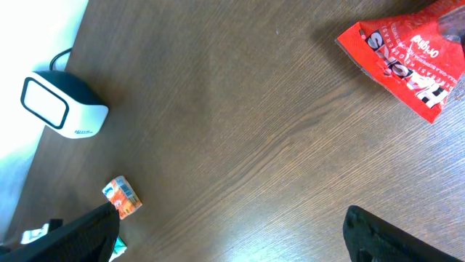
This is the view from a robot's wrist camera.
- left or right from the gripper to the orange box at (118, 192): left
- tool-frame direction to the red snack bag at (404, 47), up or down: up
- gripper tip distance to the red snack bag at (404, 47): 22.0 cm
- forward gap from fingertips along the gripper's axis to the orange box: 29.4 cm
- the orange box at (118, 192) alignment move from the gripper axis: left: 22.0 cm and down: 23.0 cm
